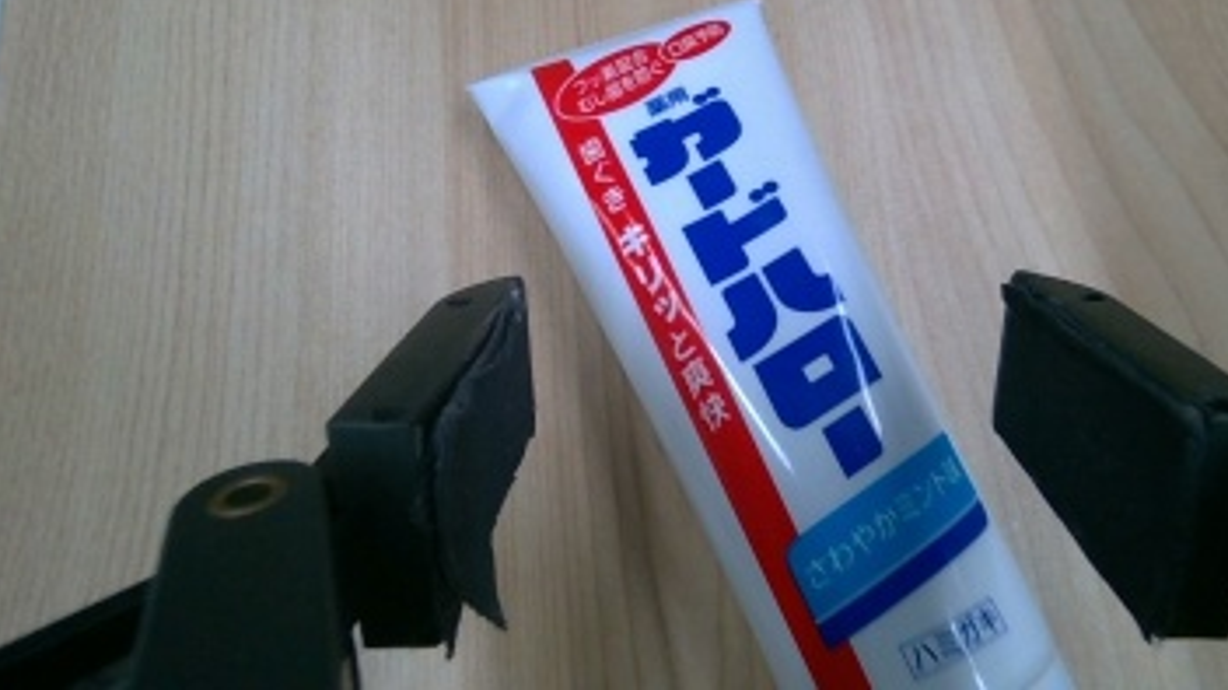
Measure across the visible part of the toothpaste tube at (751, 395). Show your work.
True size ~ 4.0 cm
Opposite edges: (662, 437), (893, 329)
Size in pixels = sqrt((893 - 662)**2 + (437 - 329)**2) = 255 px
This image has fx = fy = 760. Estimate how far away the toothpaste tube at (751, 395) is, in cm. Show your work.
Distance from the camera = focal length * true size / size in pixels = 760 * 4.0 / 255 = 11.9 cm
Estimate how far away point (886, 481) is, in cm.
10.9
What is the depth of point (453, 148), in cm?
15.1
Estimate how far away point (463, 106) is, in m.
0.153
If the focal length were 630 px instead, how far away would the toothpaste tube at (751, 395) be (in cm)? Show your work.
Distance from the camera = focal length * true size / size in pixels = 630 * 4.0 / 255 = 9.9 cm
